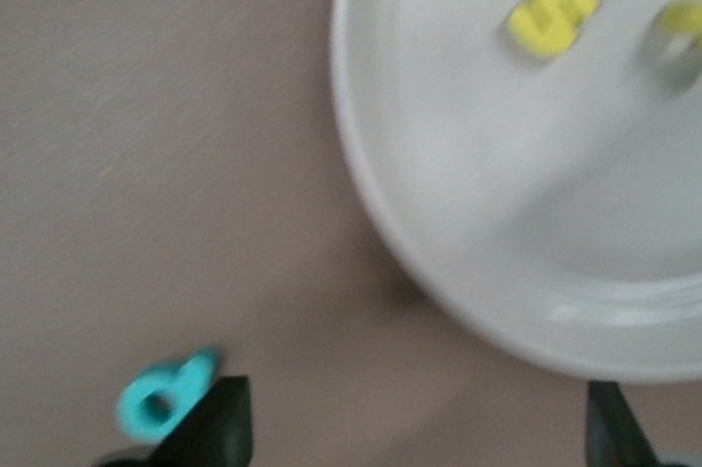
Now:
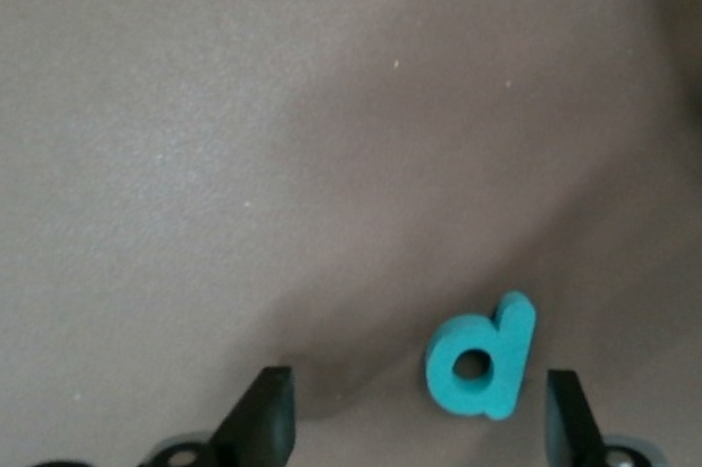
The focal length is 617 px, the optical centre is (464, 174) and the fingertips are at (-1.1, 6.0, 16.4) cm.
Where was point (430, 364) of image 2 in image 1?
[118, 405]
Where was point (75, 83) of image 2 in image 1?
out of view
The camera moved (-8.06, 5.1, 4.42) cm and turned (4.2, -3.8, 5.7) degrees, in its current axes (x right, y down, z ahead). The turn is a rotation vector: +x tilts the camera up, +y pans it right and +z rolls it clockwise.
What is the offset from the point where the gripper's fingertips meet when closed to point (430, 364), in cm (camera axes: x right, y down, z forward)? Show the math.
Match in image 1: (118, 405)
Lens distortion: small
Corrected for the turn = (118, 405) rotated by (-4.2, 3.8, -5.7) degrees = (186, 481)
Disparity in x = 186 − 430 = -244 px
Pixels from centre = 186 − 464 = -278 px
Depth = (focal length × move right − pixels from centre × move ahead) ÷ disparity = (617 × (-8.06) − (-278) × 4.42) ÷ (-244) = (-4973.02 − (-1228.76)) ÷ (-244) = -3744.26 ÷ (-244) = 15.3 cm
Right of the camera = (x − centre x) × depth ÷ focal length = (430 − 464) × 15.3 ÷ 617 = -0.8 cm
Down from the camera = (y − centre y) × depth ÷ focal length = (364 − 174) × 15.3 ÷ 617 = 4.7 cm
Offset = (right, down, depth) − fingertips = (-0.8, 4.7, 15.3) − (-1.1, 6.0, 16.4) = (0.3, -1.3, -1.1) cm
Between the fingers? maybe
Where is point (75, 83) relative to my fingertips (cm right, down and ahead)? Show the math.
Match in image 1: out of view, so can't triangulate
Estimated depth ≈ 14.9 cm
Right of the camera = (x − centre x) × depth ÷ focal length = (75 − 464) × 14.9 ÷ 617 = -9.4 cm
Down from the camera = (y − centre y) × depth ÷ focal length = (83 − 174) × 14.9 ÷ 617 = -2.2 cm
Offset = (right, down, depth) − fingertips = (-9.4, -2.2, 14.9) − (-1.1, 6.0, 16.4) = (-8.3, -8.2, -1.5) cm
Between the fingers? no
